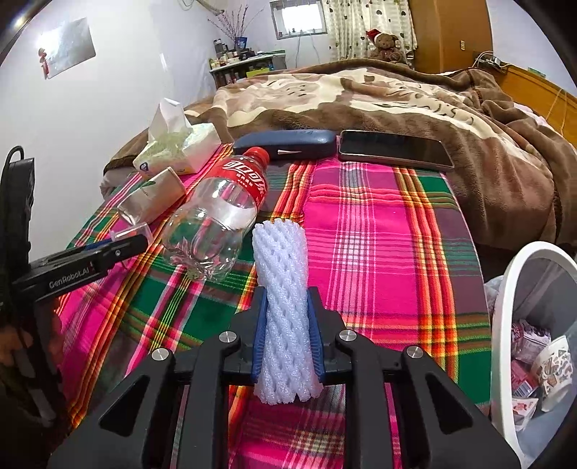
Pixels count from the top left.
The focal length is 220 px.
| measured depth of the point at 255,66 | 1807 millimeters |
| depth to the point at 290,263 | 119 millimeters |
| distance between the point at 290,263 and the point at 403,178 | 180 millimeters |
